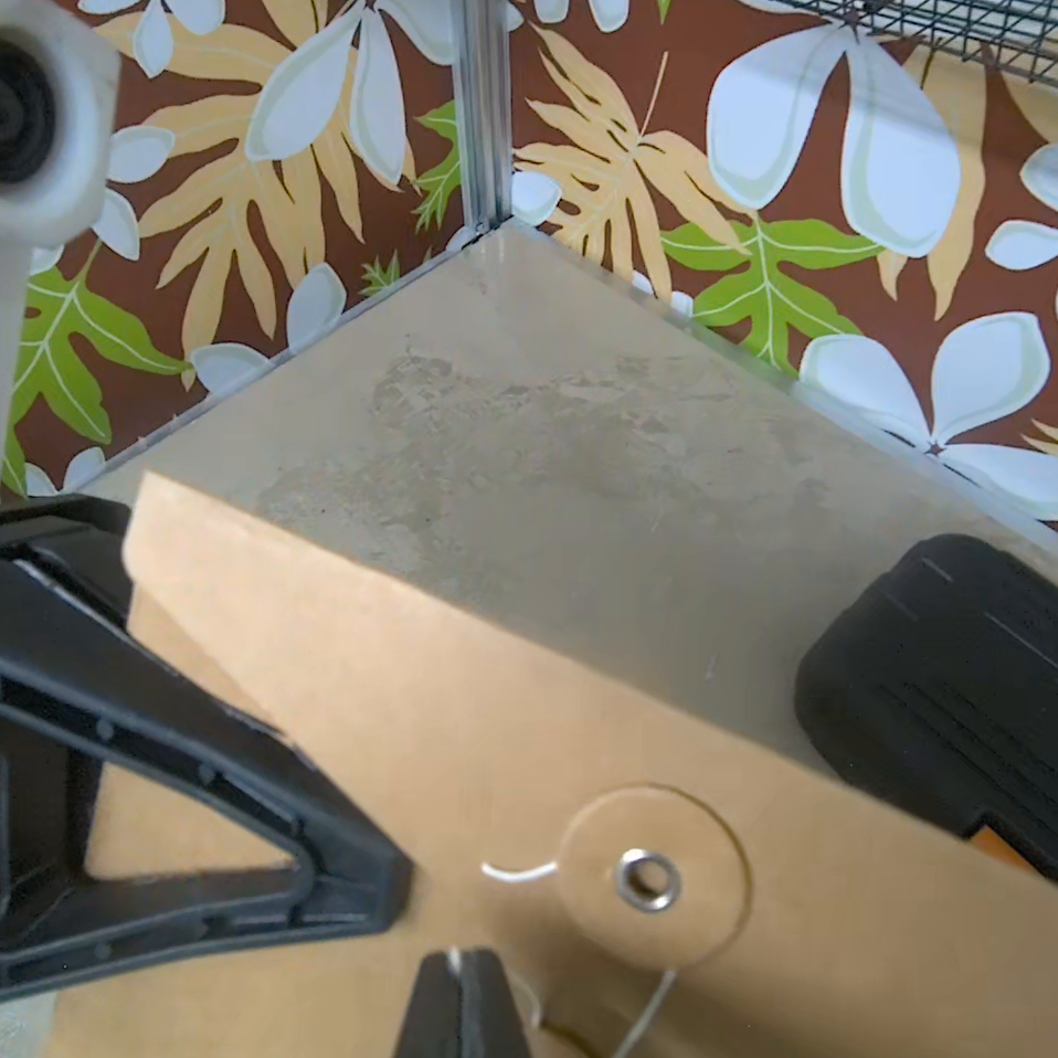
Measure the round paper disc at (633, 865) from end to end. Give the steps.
True span ≈ 2.5 cm
Opposite edges: (568, 826), (740, 930)
Span in the image = sqrt((740 - 568)^2 + (930 - 826)^2) = 201 px
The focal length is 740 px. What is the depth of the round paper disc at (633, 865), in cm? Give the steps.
Distance = focal length * true span / span in the image = 740 * 2.5 / 201 = 9.2 cm
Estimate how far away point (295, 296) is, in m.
0.712
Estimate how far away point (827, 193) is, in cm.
51.8
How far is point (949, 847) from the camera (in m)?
0.087
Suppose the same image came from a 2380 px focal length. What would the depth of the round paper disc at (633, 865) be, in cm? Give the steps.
Distance = focal length * true span / span in the image = 2380 * 2.5 / 201 = 29.6 cm
